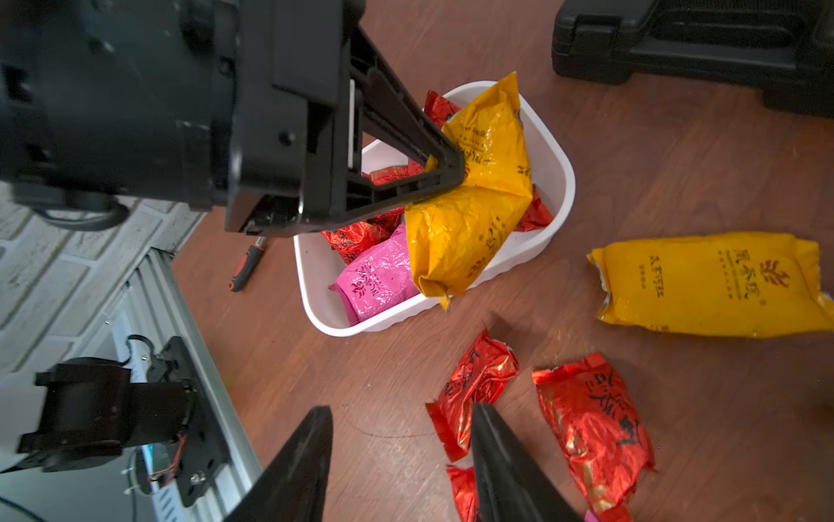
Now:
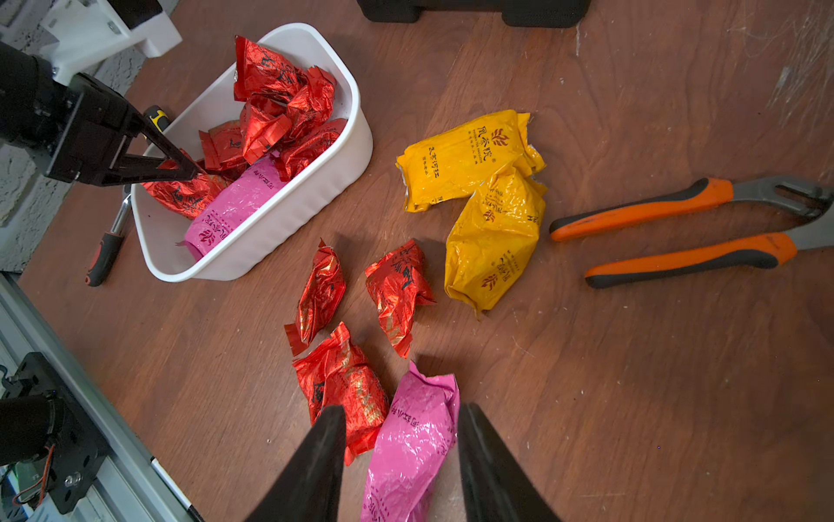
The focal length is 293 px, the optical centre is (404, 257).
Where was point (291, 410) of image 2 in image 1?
[420, 500]
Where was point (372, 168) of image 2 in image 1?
[547, 249]
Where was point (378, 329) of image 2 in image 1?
[544, 453]
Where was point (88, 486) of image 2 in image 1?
[207, 487]
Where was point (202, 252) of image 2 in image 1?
[354, 305]
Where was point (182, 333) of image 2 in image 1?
[310, 366]
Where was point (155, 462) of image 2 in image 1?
hidden
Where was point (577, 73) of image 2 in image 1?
out of view
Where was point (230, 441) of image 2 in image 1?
[349, 505]
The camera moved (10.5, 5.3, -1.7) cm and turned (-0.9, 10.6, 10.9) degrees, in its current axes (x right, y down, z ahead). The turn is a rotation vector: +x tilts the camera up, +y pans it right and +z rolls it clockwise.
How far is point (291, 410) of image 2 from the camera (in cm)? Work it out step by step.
In image 1: (420, 500)
Lens distortion: small, but non-square pixels can throw off triangulation
Depth by eye ≈ 26.1 cm
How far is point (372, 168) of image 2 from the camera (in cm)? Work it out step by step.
In image 1: (547, 249)
Lens distortion: small
Corrected for the turn = (547, 249) rotated by (0.9, -10.6, -10.9) degrees = (481, 225)
Parallax in x = 481 − 372 = 109 px
Pixels from centre = 481 − 404 = 77 px
Depth = (focal length × move right − pixels from centre × move ahead) / parallax = (293 × 10.5 − 77 × (-1.7)) / 109 = (3076.5 − (-130.9)) / 109 = 3207.4 / 109 = 29.4 cm
